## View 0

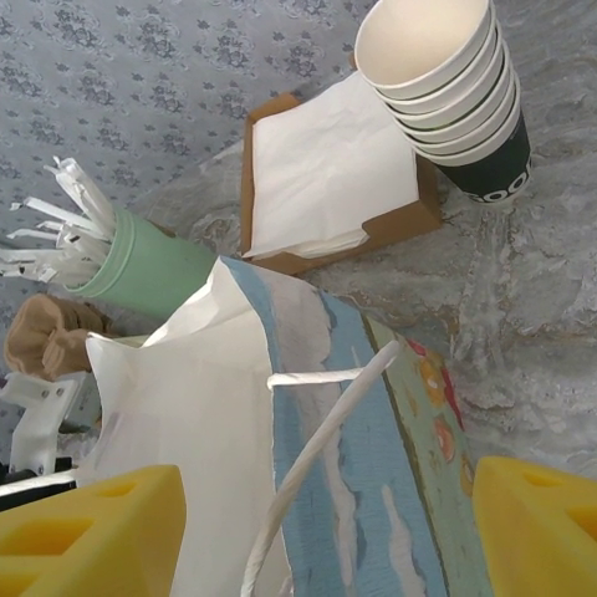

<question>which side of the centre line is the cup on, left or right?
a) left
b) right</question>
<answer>b) right</answer>
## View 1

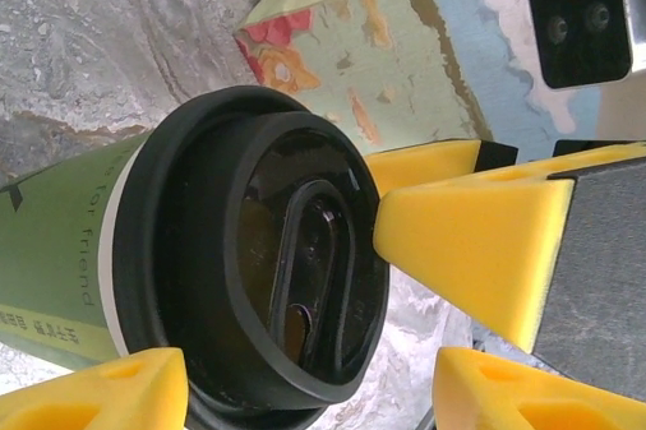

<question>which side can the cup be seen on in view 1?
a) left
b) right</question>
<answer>a) left</answer>
